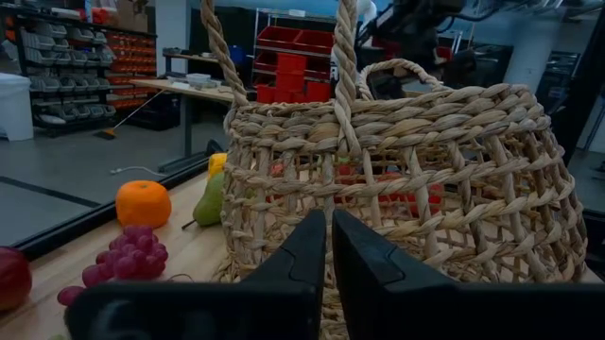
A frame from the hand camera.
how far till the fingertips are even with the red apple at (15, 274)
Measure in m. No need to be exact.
0.14
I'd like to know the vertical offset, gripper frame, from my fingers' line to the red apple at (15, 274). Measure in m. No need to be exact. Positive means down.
0.13
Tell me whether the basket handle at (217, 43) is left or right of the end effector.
left
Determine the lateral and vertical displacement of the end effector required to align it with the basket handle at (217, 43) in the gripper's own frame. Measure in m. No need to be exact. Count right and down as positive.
[-0.07, -0.07]
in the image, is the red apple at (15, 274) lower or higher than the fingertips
lower
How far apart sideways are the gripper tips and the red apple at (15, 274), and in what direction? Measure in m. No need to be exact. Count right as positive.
-0.28
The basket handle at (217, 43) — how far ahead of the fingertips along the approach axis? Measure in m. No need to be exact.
0.14
